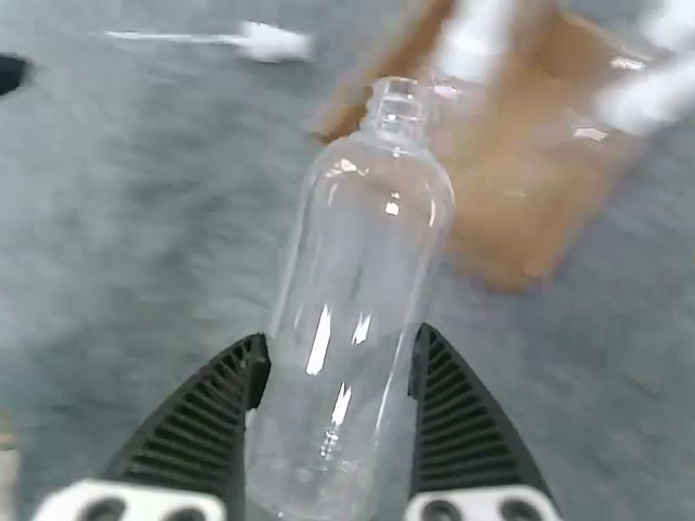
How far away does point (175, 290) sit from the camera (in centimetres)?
31.7

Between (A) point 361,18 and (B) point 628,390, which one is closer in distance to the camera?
(B) point 628,390

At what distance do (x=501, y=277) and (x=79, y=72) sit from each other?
335 millimetres

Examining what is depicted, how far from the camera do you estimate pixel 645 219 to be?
328 millimetres

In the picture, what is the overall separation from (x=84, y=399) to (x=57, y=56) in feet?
0.84

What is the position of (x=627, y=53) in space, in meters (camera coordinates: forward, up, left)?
(0.309, 0.131, -0.170)

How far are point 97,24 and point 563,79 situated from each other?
1.150ft

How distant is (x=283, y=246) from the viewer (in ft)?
1.06

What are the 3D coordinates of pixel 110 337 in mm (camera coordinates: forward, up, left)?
(310, -48, 156)

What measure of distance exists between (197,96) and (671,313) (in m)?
0.35

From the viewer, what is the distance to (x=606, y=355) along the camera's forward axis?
0.30 metres

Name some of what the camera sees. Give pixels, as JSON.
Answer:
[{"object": "clear bottle", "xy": [364, 272]}]

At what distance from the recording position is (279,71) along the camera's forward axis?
0.36 m

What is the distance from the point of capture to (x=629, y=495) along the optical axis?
284 mm

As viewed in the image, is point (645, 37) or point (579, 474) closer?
point (579, 474)

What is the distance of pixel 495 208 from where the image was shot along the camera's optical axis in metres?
0.33

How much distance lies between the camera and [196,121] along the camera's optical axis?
34.9 centimetres

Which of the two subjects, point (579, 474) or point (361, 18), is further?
point (361, 18)
